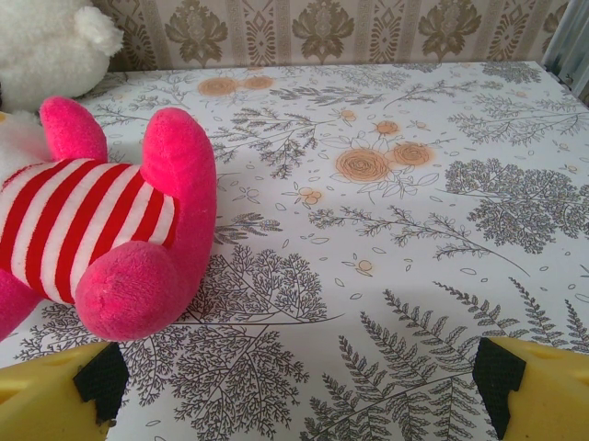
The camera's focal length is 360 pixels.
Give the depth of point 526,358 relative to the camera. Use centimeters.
7.6 centimeters

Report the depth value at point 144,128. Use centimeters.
31.1 centimeters

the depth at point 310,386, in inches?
6.5 inches

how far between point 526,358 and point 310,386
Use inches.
4.3 inches

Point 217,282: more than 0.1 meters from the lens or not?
Yes

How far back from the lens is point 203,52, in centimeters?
41.3 centimeters

